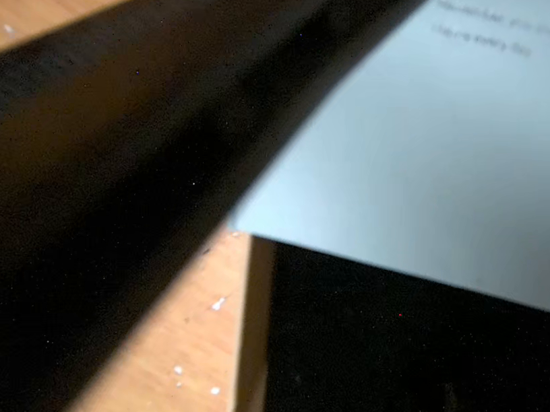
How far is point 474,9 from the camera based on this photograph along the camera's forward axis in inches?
2.21

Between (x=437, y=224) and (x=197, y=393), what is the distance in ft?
0.338

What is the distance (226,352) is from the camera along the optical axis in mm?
140

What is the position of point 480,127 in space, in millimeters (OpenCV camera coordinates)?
(30, -11, 61)

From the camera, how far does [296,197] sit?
76mm

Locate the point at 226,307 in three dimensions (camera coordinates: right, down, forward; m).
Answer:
(-0.011, 0.025, 0.135)

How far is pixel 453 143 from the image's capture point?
63 millimetres

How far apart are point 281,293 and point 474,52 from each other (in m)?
0.064

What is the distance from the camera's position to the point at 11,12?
0.128m

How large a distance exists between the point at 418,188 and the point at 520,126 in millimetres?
18

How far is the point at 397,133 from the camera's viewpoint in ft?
0.216

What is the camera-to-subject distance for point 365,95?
0.066 metres

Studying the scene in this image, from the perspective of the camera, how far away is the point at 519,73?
2.21 inches

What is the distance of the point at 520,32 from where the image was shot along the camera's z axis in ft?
0.179

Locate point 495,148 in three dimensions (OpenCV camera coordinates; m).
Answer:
(0.032, -0.008, 0.061)
